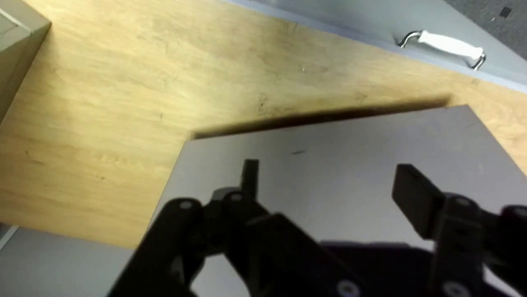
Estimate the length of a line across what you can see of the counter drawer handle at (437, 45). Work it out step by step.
Physical span ≈ 13.9 cm
Edges: (404, 35), (485, 60)
Apparent span = √((485 − 404)² + (60 − 35)²) = 85 px
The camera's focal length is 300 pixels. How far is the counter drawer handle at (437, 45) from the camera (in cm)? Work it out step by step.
Distance = focal length × physical span / apparent span = 300 × 13.9 / 85 = 49.1 cm
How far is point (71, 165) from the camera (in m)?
0.552
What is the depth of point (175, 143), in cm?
50.5
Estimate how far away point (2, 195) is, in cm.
61.9
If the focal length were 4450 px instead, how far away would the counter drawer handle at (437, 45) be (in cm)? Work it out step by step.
Distance = focal length × physical span / apparent span = 4450 × 13.9 / 85 = 727.7 cm
